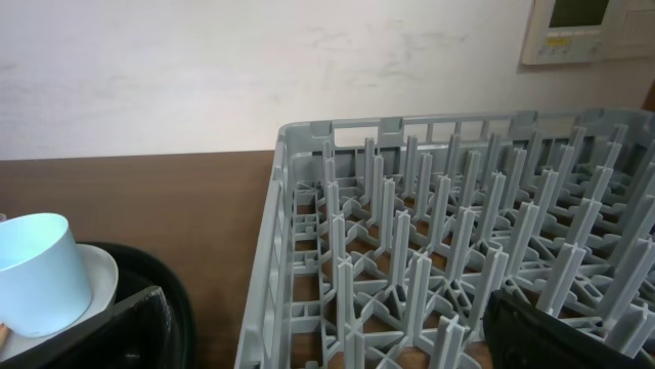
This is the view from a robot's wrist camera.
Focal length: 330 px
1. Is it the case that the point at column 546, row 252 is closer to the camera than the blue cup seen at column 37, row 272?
no
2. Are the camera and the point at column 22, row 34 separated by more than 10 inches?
yes
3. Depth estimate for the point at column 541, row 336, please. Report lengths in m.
roughly 0.070 metres
